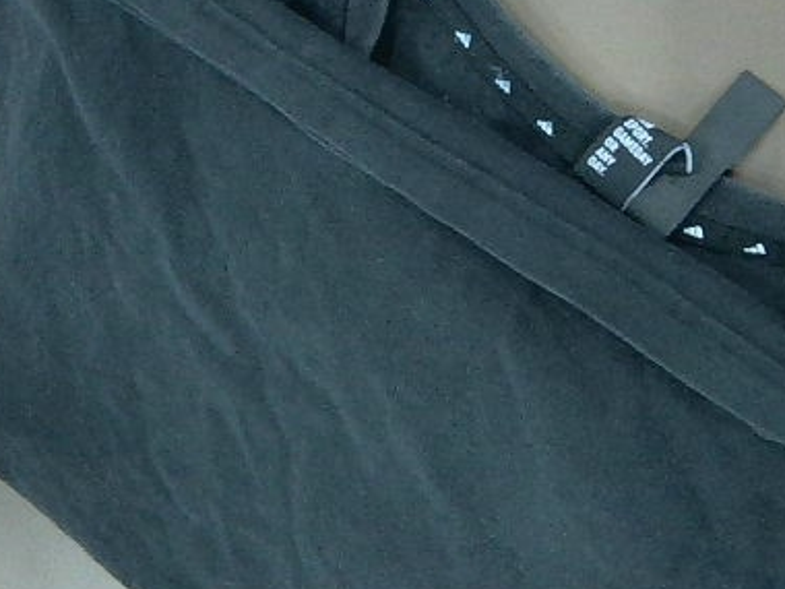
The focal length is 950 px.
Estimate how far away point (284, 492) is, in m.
0.410
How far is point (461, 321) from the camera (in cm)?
34.7
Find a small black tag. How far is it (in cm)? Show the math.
Pixel: (629, 153)
Edge pixels: (606, 199), (663, 131)
Size in the image = √((663 − 606)² + (199 − 131)²) = 89 px
True size ≈ 2.9 cm
Distance = focal length × true size ÷ size in the image = 950 × 2.9 ÷ 89 = 31.0 cm
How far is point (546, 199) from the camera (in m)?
0.312
